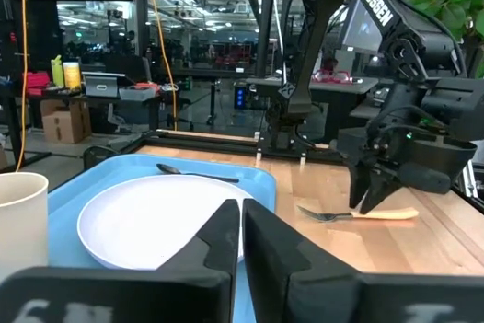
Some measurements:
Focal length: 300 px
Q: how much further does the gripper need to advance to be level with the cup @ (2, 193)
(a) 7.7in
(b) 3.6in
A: a
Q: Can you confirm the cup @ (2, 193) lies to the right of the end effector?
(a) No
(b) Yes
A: a
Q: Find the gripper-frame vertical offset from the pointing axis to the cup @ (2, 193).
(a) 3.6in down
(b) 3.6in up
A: a
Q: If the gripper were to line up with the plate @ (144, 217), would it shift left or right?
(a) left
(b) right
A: a
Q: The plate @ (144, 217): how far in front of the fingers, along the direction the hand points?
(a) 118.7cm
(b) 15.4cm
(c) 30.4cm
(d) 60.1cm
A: c
